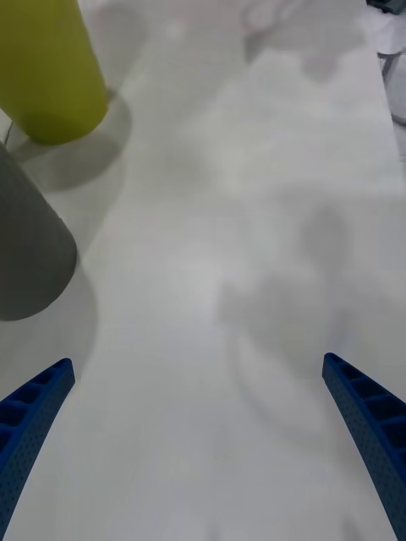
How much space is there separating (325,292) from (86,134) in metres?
0.44

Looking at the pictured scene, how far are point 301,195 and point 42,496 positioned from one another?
1.484 feet

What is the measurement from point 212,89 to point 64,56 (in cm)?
22.1

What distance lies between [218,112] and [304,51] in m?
0.18

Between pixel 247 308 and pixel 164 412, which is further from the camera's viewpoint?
pixel 247 308

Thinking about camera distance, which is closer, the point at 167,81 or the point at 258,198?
the point at 258,198

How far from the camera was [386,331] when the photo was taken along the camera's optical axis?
1.148 ft

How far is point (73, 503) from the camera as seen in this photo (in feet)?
1.09

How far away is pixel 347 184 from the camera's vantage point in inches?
16.76

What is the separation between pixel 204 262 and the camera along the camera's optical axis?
413 mm

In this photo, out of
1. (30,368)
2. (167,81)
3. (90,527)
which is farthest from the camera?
(167,81)

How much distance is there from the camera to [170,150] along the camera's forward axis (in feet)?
1.62

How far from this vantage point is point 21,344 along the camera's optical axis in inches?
16.13

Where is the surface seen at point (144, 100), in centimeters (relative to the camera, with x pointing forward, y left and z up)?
(54.3, 9.5, 28.3)

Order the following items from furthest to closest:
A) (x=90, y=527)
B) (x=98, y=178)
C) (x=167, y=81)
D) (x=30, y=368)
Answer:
(x=167, y=81), (x=98, y=178), (x=30, y=368), (x=90, y=527)

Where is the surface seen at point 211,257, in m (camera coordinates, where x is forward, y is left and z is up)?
(0.415, -0.011, 0.019)

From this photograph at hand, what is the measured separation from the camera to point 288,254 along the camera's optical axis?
1.313 feet

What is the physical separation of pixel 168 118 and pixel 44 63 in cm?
18.1

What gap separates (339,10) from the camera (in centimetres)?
55.7

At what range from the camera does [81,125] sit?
1.697 feet

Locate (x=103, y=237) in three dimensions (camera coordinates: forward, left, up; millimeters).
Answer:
(451, 133, 48)

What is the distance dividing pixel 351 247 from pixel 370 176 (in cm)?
10.8

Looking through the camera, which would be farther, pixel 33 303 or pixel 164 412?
pixel 33 303
